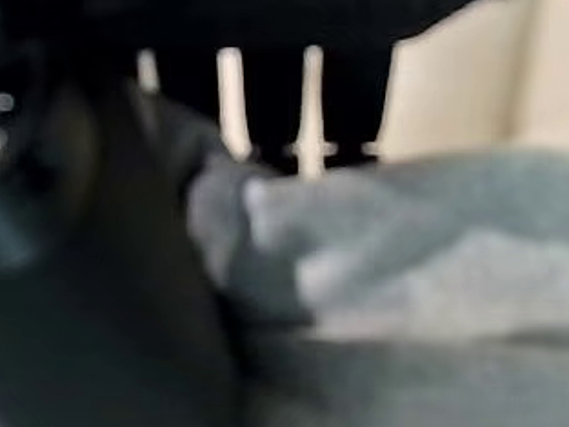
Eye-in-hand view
Prompt: In the actual world, the spot at pixel (100, 206) is how far from the spot at pixel (29, 322)?
Response: Close to 1.6cm.

Prompt: Quick one: depth of the spot at pixel (29, 322)?
Response: 6.7cm.

Prompt: Is the spot at pixel (379, 406) nearer to the point the photo was taken from than the spot at pixel (19, 282)? Answer yes or no.
Response: no

Prompt: Checking: how far is the spot at pixel (304, 186) from my camera right now?
Response: The camera is 9.8cm from the spot at pixel (304, 186).

Prompt: Say how far the spot at pixel (417, 20) is from the spot at pixel (19, 282).
Response: Around 6.0cm.

Prompt: If I'm looking through this camera, how far away is the spot at pixel (417, 20)?
Response: It's about 7.3cm away.

Prompt: Which sits further from the lens, the spot at pixel (100, 206) or the spot at pixel (348, 378)?
Response: The spot at pixel (348, 378) is further.

Prompt: What's the straight distance from the spot at pixel (304, 186) over to the spot at pixel (348, 378)?
Response: Best guess: 3.4cm.

